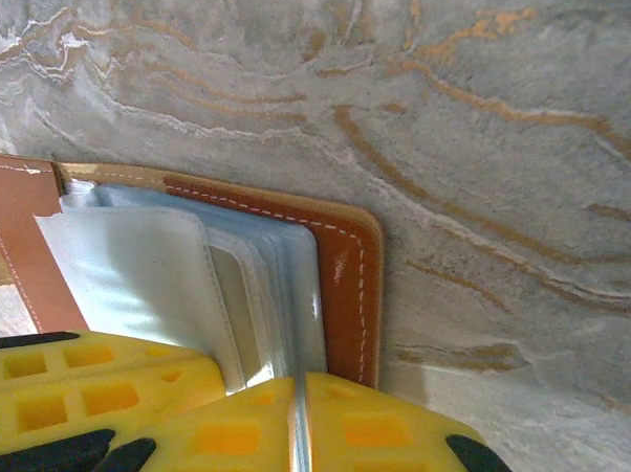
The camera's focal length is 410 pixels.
Report the leather @ (15, 189)'s offset above or below the gripper's aim line in the gripper's own frame. Answer: up 2.4 centimetres
Is the leather @ (15, 189) beyond where the jaws end up after a 3 centimetres advance along their pointing direction? Answer: yes
What's the horizontal offset of the leather @ (15, 189) from the tool tip in this view? Answer: left 10.4 centimetres
